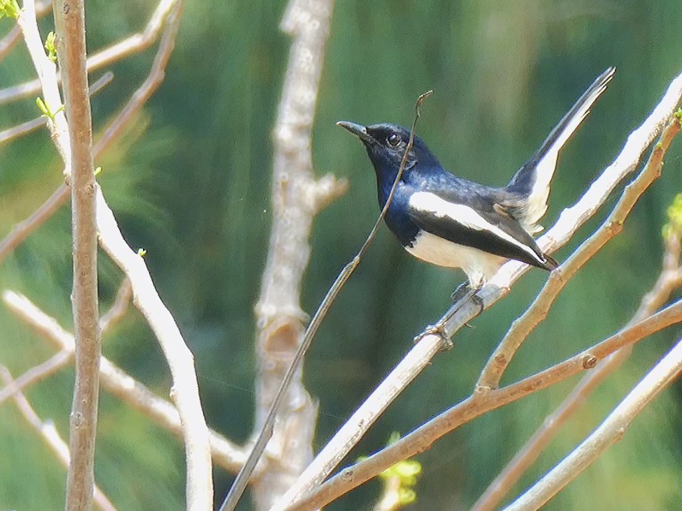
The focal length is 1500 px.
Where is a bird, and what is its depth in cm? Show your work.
Pixel: (465, 203)
Edges: (380, 208), (547, 190)
Span in pixels = √((547 − 380)² + (208 − 190)²) = 168 px
Actual span ≈ 10.3 cm
Distance from the camera = focal length × actual span ÷ span in pixels = 1500 × 10.3 ÷ 168 = 92.0 cm
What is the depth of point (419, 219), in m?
0.926
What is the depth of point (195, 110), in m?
1.144
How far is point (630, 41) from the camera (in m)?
1.002
